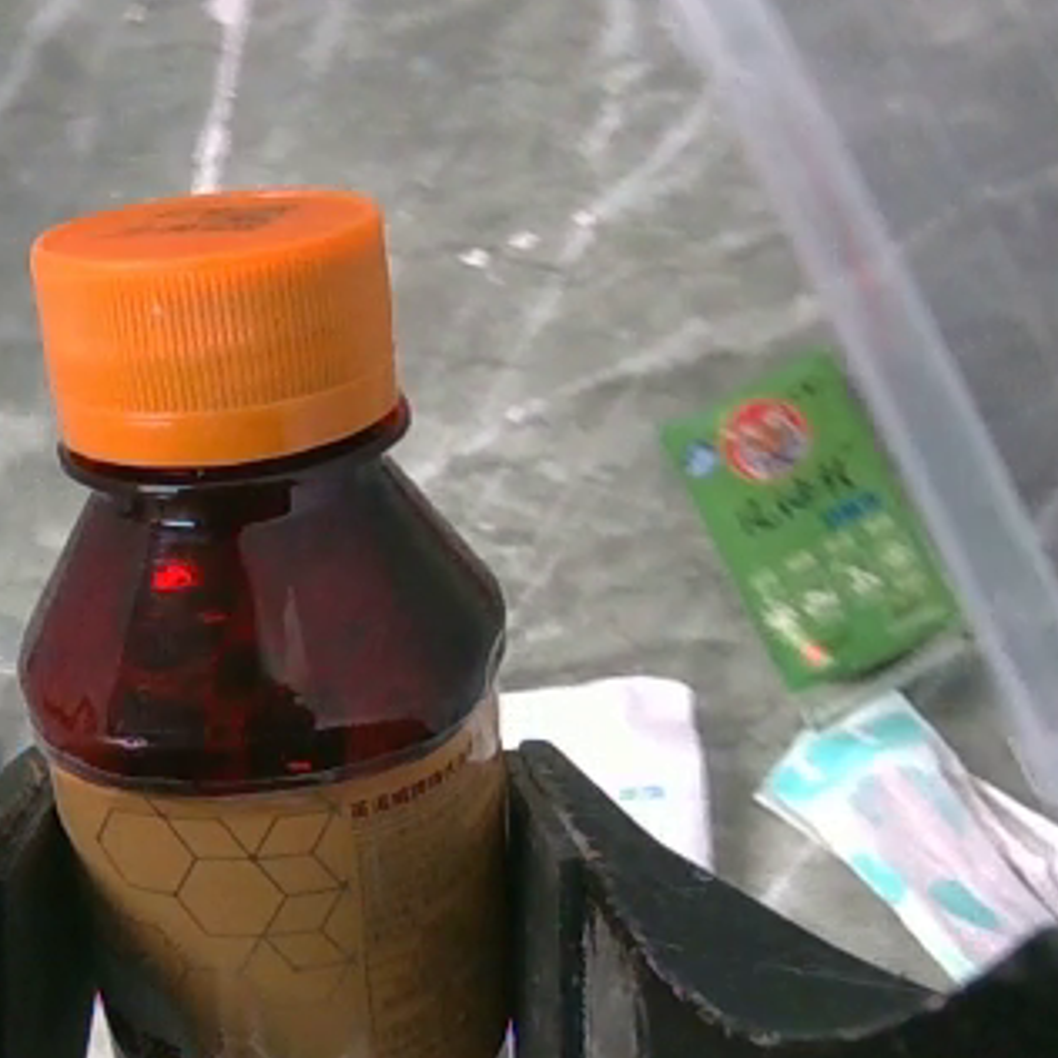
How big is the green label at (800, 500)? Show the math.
Real size ≈ 5.5 cm
Edge pixels: (744, 388), (882, 663)
Size in the image = √((882 − 744)² + (663 − 388)²) = 308 px
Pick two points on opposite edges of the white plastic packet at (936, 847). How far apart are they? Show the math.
Real size ≈ 2.7 cm
Edge pixels: (889, 900), (990, 788)
Size in the image = √((990 − 889)² + (900 − 788)²) = 151 px
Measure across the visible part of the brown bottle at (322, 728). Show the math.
Real size ≈ 3.9 cm
Edge pixels: (39, 734), (494, 725)
Size in the image = √((494 − 39)² + (734 − 725)²) = 455 px
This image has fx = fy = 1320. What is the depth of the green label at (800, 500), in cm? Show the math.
Depth = focal length × real size ÷ size in the image = 1320 × 5.5 ÷ 308 = 23.6 cm
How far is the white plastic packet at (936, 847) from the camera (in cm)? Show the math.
Depth = focal length × real size ÷ size in the image = 1320 × 2.7 ÷ 151 = 23.6 cm
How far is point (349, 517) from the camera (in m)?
0.105
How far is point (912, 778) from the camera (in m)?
0.231
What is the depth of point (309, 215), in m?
0.103
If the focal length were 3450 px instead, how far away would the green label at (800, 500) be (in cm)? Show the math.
Depth = focal length × real size ÷ size in the image = 3450 × 5.5 ÷ 308 = 61.6 cm
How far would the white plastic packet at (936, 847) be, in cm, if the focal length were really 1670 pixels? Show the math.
Depth = focal length × real size ÷ size in the image = 1670 × 2.7 ÷ 151 = 29.9 cm
